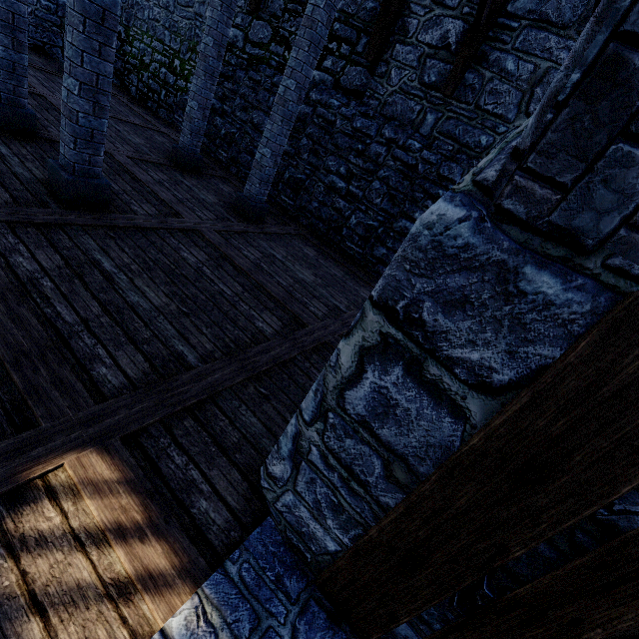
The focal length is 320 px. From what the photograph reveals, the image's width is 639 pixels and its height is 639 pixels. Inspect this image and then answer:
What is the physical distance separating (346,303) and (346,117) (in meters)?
4.80

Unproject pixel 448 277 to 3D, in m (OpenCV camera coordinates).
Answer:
(0.49, -0.16, 1.22)

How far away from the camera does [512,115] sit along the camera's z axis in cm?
611

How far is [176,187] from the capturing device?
6582 mm

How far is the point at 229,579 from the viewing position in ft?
6.01

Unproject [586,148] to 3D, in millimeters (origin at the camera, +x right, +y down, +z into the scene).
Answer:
(774, -496, 926)

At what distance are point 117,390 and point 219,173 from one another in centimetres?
795

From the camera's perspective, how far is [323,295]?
562 centimetres

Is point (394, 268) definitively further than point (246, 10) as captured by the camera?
No

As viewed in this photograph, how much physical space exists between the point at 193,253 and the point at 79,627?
413 centimetres

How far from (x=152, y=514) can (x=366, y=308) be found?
1.78 meters

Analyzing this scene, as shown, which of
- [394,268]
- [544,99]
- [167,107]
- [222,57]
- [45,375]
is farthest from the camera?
[167,107]

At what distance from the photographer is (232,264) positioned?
197 inches

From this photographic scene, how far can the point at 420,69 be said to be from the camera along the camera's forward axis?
6797mm

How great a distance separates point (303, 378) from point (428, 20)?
780 cm

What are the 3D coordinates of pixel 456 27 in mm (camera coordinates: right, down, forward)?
(2716, -5777, 6320)

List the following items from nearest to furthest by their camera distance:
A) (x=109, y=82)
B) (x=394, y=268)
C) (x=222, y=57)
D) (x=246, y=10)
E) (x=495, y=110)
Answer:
(x=394, y=268) → (x=109, y=82) → (x=495, y=110) → (x=222, y=57) → (x=246, y=10)

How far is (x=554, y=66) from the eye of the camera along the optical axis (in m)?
5.66

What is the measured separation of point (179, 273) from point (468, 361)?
3844 mm

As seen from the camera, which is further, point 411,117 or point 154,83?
point 154,83

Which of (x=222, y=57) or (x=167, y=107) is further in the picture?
(x=167, y=107)

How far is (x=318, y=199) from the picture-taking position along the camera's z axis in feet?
26.8

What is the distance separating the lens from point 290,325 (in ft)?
14.2
